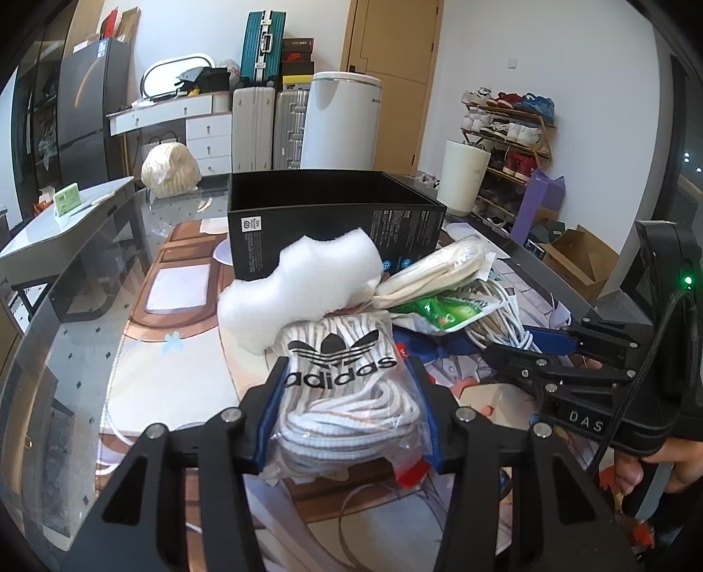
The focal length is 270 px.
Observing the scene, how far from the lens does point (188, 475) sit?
91 millimetres

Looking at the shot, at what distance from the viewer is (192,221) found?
0.306 metres

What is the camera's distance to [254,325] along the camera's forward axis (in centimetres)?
13.9

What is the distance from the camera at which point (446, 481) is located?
0.353 feet

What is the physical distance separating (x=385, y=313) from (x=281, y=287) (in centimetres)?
5.9

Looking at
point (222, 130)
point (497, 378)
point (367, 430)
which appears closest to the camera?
point (367, 430)

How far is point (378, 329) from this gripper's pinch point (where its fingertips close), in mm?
22

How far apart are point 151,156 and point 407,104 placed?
2.550 metres

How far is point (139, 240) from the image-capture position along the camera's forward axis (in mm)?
262

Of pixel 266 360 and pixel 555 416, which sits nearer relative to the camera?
pixel 555 416

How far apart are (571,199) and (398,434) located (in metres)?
1.763

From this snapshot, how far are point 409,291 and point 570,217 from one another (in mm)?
1682

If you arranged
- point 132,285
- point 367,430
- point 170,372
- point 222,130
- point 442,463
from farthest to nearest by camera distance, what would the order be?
point 222,130
point 132,285
point 170,372
point 367,430
point 442,463

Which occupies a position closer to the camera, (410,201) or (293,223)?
(293,223)

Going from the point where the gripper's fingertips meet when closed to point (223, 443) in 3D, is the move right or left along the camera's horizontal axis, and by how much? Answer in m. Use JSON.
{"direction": "left", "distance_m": 0.035}

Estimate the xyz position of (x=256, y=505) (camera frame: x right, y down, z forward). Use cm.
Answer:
(-4.3, 9.7, 8.9)

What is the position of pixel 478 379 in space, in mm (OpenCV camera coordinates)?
(88, 60, 165)

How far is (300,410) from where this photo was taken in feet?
0.295

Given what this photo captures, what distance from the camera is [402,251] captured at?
0.734ft

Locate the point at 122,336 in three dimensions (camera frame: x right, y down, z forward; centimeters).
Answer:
(-17.1, 3.3, 14.7)

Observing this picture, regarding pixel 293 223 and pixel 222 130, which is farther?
pixel 222 130

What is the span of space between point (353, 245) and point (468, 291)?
88 mm

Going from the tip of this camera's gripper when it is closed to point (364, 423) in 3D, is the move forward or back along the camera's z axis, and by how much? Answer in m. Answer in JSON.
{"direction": "back", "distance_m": 0.045}

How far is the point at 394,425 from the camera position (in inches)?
3.44

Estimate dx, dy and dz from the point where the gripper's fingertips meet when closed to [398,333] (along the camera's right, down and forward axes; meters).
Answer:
(0.035, -0.005, 0.062)

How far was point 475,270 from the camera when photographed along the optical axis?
167mm

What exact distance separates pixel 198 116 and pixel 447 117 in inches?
81.41
